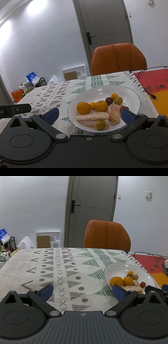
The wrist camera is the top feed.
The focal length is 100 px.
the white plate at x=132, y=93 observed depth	27.4 cm
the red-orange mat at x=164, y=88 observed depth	29.8 cm
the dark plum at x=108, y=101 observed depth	28.8 cm
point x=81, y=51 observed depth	171.7 cm
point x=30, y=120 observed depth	7.9 cm
